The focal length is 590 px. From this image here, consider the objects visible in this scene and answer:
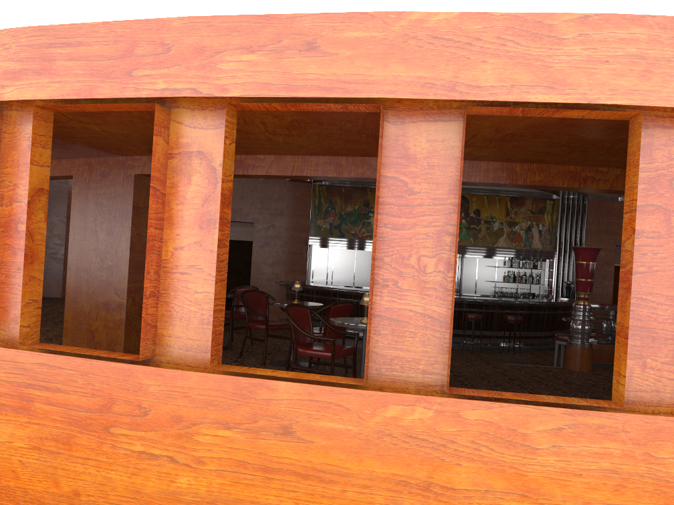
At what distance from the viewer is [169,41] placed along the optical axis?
3225 mm

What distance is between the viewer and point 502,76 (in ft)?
9.51

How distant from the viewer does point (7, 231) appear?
12.4ft

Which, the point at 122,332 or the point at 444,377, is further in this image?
the point at 122,332

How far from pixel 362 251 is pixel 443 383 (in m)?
12.2

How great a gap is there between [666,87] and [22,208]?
3.71 metres

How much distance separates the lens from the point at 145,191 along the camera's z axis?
22.0 feet

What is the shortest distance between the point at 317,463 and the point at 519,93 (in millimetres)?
2095

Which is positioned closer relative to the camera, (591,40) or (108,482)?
(591,40)

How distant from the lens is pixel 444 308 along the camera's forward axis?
312 centimetres

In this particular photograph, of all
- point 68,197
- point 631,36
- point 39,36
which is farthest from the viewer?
point 68,197

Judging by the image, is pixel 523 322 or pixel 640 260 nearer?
pixel 640 260

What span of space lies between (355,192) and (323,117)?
1089 cm

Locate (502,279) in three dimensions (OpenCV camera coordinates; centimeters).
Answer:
(425, 70, 1524)

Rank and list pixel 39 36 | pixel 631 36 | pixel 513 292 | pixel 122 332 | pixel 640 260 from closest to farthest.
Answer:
pixel 631 36, pixel 640 260, pixel 39 36, pixel 122 332, pixel 513 292

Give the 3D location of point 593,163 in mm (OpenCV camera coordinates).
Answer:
(2283, -794, 5294)

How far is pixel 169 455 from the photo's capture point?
3.15m

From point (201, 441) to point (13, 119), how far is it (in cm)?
239

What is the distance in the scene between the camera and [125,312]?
21.4 ft

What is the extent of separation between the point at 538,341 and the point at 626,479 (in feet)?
34.4

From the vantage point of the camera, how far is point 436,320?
312 centimetres

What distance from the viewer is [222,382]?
3.11 metres

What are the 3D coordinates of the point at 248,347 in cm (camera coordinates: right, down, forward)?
(-119, 128, 791)
